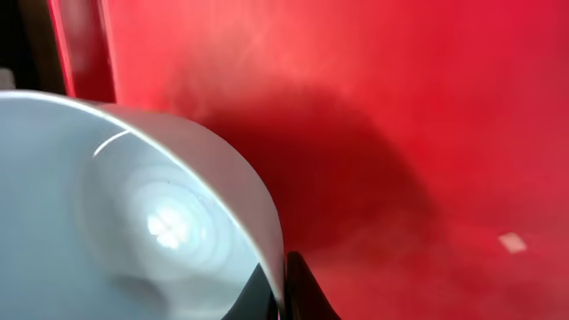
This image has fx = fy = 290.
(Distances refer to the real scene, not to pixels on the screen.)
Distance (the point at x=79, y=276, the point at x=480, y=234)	15.7 cm.
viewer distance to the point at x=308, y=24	10.2 cm.
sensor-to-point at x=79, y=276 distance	12.0 cm.
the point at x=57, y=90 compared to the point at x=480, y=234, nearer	The point at x=480, y=234.
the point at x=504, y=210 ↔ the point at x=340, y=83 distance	6.9 cm.
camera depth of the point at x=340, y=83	10.3 cm.
